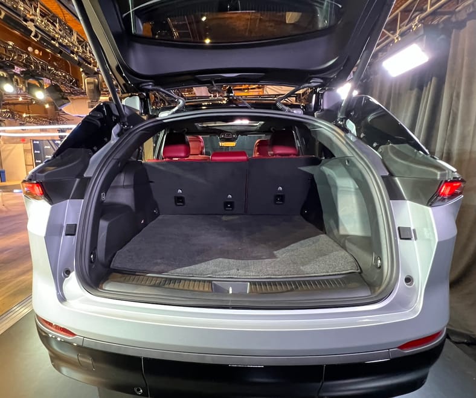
Input: nearer the camera? the chrome trim strip at pixel x=237, y=360 or the stage light fixture at pixel x=415, y=49
Output: the chrome trim strip
Input: depth of the red taillight lens at pixel x=420, y=342
Output: The camera is 1.25 meters from the red taillight lens at pixel x=420, y=342.
Input: Need depth of pixel x=319, y=68 from the camera.
Output: That's 1.85 meters.
Input: How far does the camera sit from pixel x=305, y=66?
Output: 1.84 meters or so.
